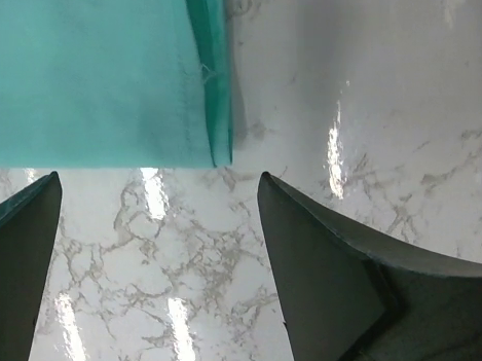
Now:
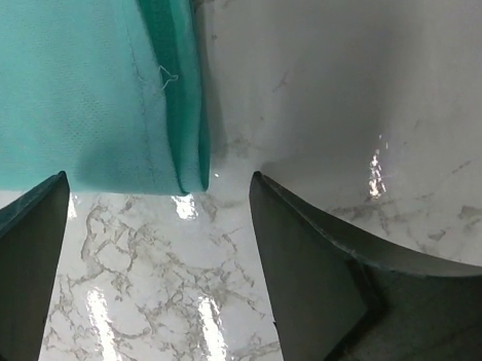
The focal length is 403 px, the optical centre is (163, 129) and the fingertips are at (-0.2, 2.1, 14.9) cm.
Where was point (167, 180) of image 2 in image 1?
[203, 156]
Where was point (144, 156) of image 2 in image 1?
[184, 137]
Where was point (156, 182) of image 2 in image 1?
[193, 158]
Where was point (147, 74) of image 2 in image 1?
[191, 71]
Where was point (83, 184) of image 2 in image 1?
[127, 161]
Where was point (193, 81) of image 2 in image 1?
[225, 77]
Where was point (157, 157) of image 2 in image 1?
[196, 138]
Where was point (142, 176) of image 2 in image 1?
[181, 153]
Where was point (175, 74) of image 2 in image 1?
[213, 71]
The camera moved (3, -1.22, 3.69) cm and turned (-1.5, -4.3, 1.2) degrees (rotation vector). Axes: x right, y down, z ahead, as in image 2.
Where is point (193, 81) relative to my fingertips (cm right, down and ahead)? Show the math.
Match in image 1: (225, 77)
Lens distortion: small
Corrected for the turn = (225, 77) rotated by (1.5, 4.3, -1.2) degrees = (255, 64)
Disparity in x = 255 - 193 = 62 px
Pixels from centre = 255 - 163 = 92 px
Depth = (focal length * move right - pixels from centre * move ahead) / disparity = (403 * 3 - 92 * 3.69) / 62 = (1209 - 339.48) / 62 = 869.52 / 62 = 14.0 cm
Right of the camera = (x - centre x) * depth / focal length = (193 - 163) * 14.0 / 403 = 1.0 cm
Down from the camera = (y - centre y) * depth / focal length = (81 - 129) * 14.0 / 403 = -1.7 cm
Offset = (right, down, depth) - fingertips = (1.0, -1.7, 14.0) - (-0.2, 2.1, 14.9) = (1.2, -3.8, -0.9) cm
Would the fingertips close on that exact spot? no
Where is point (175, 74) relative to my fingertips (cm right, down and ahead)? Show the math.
Match in image 1: (213, 71)
Lens distortion: small
Corrected for the turn = (213, 71) rotated by (1.5, 4.3, -1.2) degrees = (243, 58)
Disparity in x = 243 - 175 = 68 px
Pixels from centre = 243 - 163 = 80 px
Depth = (focal length * move right - pixels from centre * move ahead) / disparity = (403 * 3 - 80 * 3.69) / 68 = (1209 - 295.2) / 68 = 913.8 / 68 = 13.4 cm
Right of the camera = (x - centre x) * depth / focal length = (175 - 163) * 13.4 / 403 = 0.4 cm
Down from the camera = (y - centre y) * depth / focal length = (74 - 129) * 13.4 / 403 = -1.8 cm
Offset = (right, down, depth) - fingertips = (0.4, -1.8, 13.4) - (-0.2, 2.1, 14.9) = (0.6, -3.9, -1.5) cm
Would the fingertips close on that exact spot? no
